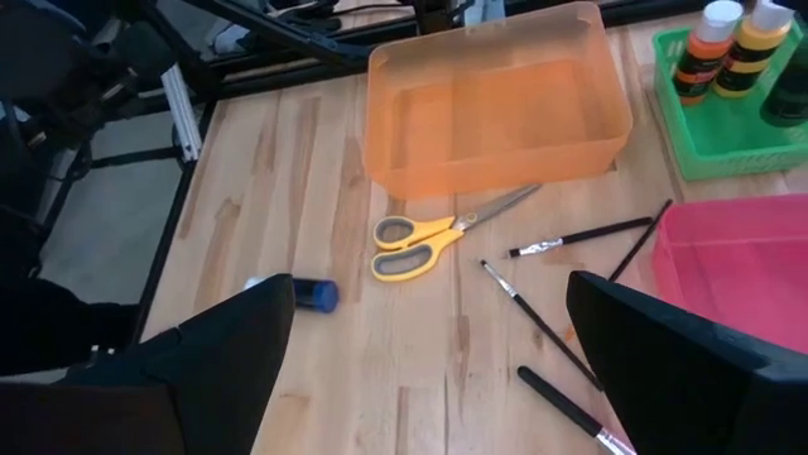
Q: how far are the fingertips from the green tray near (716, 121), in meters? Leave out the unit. 0.439
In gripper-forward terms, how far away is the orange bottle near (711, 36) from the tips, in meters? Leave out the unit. 0.290
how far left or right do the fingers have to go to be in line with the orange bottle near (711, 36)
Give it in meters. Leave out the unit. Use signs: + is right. 0.256
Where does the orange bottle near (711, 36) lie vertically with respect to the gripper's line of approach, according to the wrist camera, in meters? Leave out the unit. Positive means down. -0.083
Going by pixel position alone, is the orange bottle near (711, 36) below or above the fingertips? above
